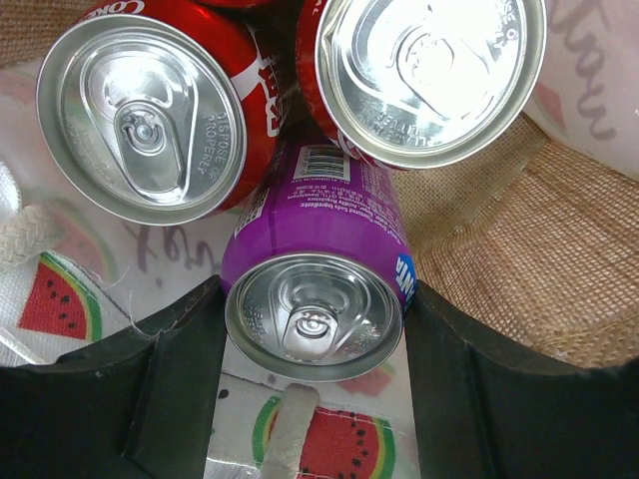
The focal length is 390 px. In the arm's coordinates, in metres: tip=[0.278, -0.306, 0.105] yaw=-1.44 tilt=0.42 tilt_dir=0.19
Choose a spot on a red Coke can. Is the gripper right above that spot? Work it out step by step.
Red Coke can: pixel (161, 110)
Spot straight below the gripper: (313, 285)
Offset right in the image ≈ -0.037 m
Offset up in the image ≈ 0.067 m
Image right, in the arm's axes = (cos(yaw), sin(yaw)) = (cos(-1.44), sin(-1.44)) = (0.130, -0.991)
Image up, in the arm's axes = (-sin(yaw), cos(yaw)) = (0.991, 0.130)
Move = offset right × image right + offset up × image up = -0.037 × (0.130, -0.991) + 0.067 × (0.991, 0.130) = (0.062, 0.045) m
New position = tip + move = (0.278, -0.306) + (0.062, 0.045) = (0.340, -0.261) m
Distance to move = √(0.062² + 0.045²) = 0.077 m
Lined up (within 0.02 m)? 0.077 ≥ 0.02, so no
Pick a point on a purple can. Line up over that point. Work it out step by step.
Purple can: pixel (318, 273)
Spot straight below the gripper: (313, 285)
Offset right in the image ≈ 0.003 m
Offset up in the image ≈ 0.023 m
Image right, in the arm's axes = (cos(yaw), sin(yaw)) = (cos(-1.44), sin(-1.44)) = (0.130, -0.991)
Image up, in the arm's axes = (-sin(yaw), cos(yaw)) = (0.991, 0.130)
Move = offset right × image right + offset up × image up = 0.003 × (0.130, -0.991) + 0.023 × (0.991, 0.130) = (0.023, 0.000) m
New position = tip + move = (0.278, -0.306) + (0.023, 0.000) = (0.301, -0.306) m
Distance to move = √(0.023² + 0.000²) = 0.023 m
Already lined up (within 0.02 m)? 0.023 ≥ 0.02, so no
